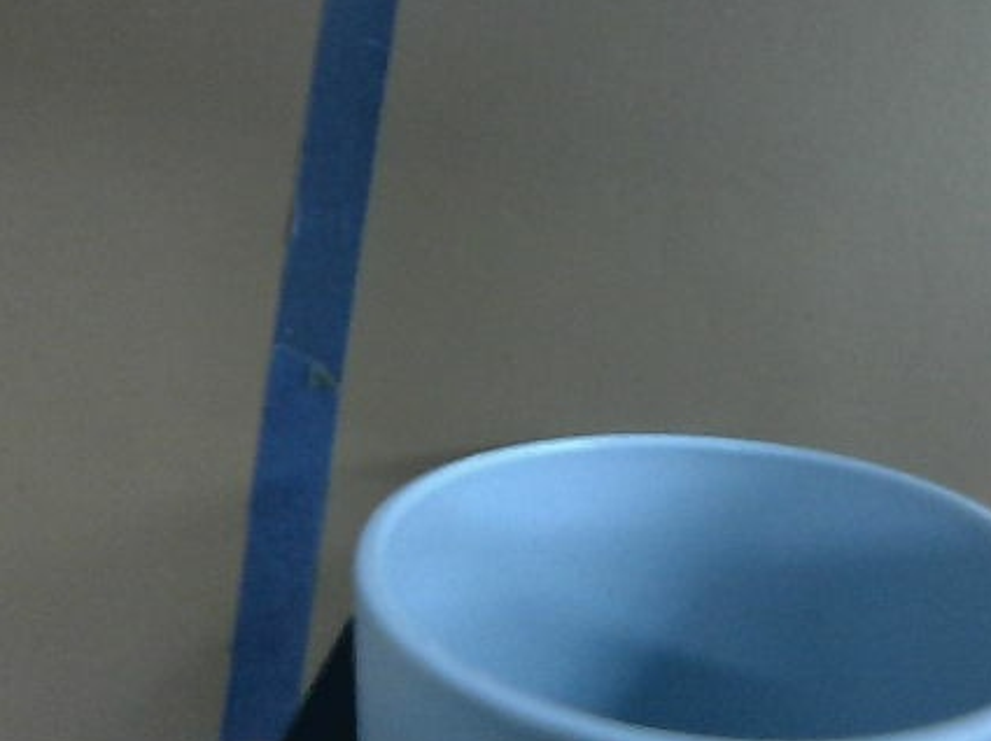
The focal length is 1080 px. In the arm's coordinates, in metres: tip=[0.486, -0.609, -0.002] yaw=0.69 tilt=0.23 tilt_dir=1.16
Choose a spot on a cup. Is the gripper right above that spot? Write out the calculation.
Cup: at (609, 623)
Spot straight below the gripper: (677, 645)
Gap right in the picture ≈ -0.013 m
Gap up in the picture ≈ 0.008 m
Picture right, in the arm's axes = (cos(yaw), sin(yaw)) = (cos(0.69), sin(0.69)) = (0.771, 0.637)
Picture up, in the arm's axes = (-sin(yaw), cos(yaw)) = (-0.637, 0.771)
Move = gap right * picture right + gap up * picture up = -0.013 * (0.771, 0.637) + 0.008 * (-0.637, 0.771) = (-0.015, -0.002) m
Target = tip + move = (0.486, -0.609) + (-0.015, -0.002) = (0.471, -0.611) m
Length of the move = sqrt((-0.015)^2 + (-0.002)^2) = 0.015 m
Lined up (within 0.02 m)? 0.015 < 0.02, so yes
